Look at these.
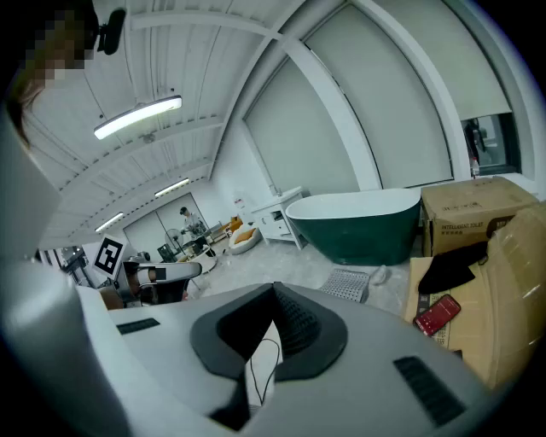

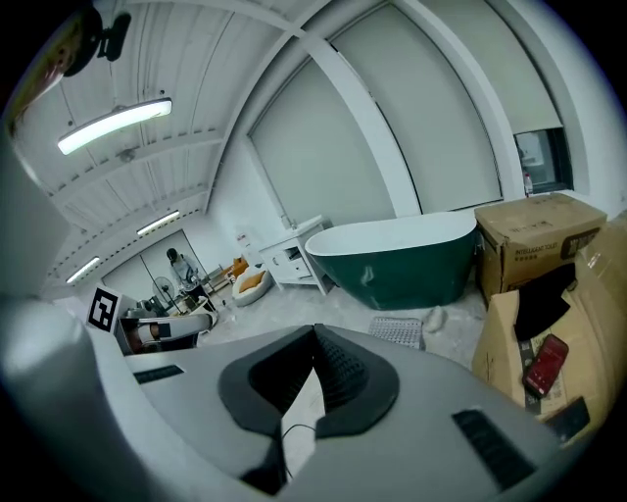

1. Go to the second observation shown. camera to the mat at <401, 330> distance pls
0.80 m or so.
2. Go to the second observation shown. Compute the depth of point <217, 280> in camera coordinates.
Around 4.55 m.
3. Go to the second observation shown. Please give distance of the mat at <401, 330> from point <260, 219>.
My estimate is 2.55 m.
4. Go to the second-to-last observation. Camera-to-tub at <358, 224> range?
It's roughly 0.82 m from the lens.
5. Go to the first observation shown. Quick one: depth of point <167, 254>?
It's 3.90 m away.
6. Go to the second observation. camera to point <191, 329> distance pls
Looks like 0.15 m.
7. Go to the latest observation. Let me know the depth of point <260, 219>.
Point <260, 219> sits about 2.53 m away.
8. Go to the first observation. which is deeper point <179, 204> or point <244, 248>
That's point <179, 204>.
